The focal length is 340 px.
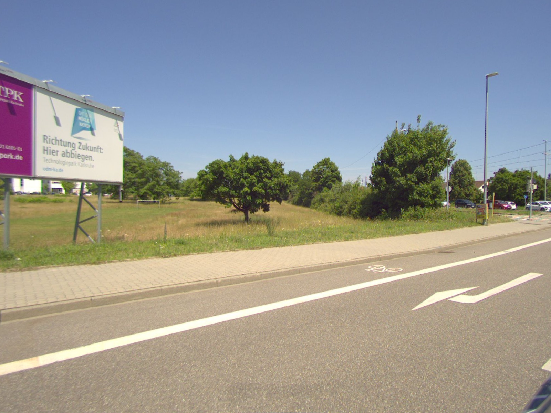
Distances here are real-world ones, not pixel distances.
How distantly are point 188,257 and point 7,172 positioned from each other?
10.2 meters

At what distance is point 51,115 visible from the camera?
1558cm

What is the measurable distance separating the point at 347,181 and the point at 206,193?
30.6m

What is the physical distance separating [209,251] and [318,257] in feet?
9.22

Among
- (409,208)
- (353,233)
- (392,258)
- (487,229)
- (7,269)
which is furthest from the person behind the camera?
(409,208)

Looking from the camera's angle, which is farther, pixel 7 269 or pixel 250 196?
pixel 250 196

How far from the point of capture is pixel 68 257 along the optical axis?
24.5ft

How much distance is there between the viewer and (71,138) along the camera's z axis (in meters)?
16.7

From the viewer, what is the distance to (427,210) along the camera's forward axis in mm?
32271

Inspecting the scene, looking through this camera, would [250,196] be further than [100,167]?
Yes

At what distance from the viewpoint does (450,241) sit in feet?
41.2

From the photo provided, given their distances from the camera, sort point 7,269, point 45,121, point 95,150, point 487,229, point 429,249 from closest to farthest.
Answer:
point 7,269 < point 429,249 < point 45,121 < point 487,229 < point 95,150

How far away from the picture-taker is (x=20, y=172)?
14.2 metres

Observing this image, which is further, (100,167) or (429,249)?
(100,167)

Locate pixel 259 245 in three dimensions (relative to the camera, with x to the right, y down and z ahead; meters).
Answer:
(-0.46, 1.10, 10.04)

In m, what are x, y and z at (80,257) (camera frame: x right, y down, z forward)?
(-4.13, 1.05, 7.47)

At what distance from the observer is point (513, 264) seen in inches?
329

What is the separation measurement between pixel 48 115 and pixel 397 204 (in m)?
32.8

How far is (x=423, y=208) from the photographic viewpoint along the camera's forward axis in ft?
109

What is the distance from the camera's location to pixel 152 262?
298 inches

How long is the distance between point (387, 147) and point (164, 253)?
3505 centimetres

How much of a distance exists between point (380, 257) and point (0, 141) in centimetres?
1443

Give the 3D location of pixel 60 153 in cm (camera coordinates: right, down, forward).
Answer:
(-981, -232, 1603)
